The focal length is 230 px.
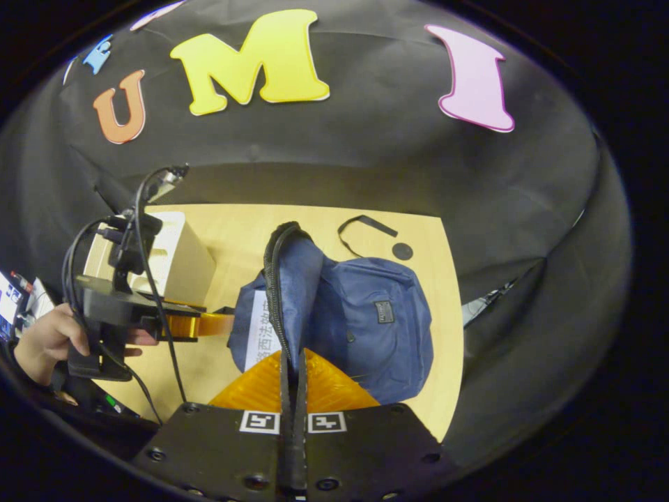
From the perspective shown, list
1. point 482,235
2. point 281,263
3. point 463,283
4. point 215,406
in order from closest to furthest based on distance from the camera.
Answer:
point 215,406
point 281,263
point 482,235
point 463,283

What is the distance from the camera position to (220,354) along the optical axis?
1.276 ft

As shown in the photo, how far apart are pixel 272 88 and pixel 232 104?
0.11 m

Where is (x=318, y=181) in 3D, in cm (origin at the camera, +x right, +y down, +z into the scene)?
(-3.7, -21.0, 57.2)

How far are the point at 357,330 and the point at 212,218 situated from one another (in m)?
0.58

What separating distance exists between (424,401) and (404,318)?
216 millimetres

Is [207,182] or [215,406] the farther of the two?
[207,182]

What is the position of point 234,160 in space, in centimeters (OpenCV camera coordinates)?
(-26.1, -28.6, 52.0)

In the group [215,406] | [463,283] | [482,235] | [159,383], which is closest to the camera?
[215,406]

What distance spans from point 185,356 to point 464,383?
1.14 m

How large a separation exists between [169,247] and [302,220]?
0.37 metres

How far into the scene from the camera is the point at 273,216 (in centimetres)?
64.8

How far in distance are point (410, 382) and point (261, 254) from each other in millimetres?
482

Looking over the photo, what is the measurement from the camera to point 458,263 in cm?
73.6

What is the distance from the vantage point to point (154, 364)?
34.6cm

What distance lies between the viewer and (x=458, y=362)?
0.38m

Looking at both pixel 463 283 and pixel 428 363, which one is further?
pixel 463 283

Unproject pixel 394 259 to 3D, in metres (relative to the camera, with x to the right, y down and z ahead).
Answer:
(0.151, 0.022, 0.552)

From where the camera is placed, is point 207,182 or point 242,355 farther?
point 207,182

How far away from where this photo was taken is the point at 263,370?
0.10 metres

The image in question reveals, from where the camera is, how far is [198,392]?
323 mm

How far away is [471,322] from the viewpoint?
3.118 feet

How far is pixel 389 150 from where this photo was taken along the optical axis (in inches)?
17.69
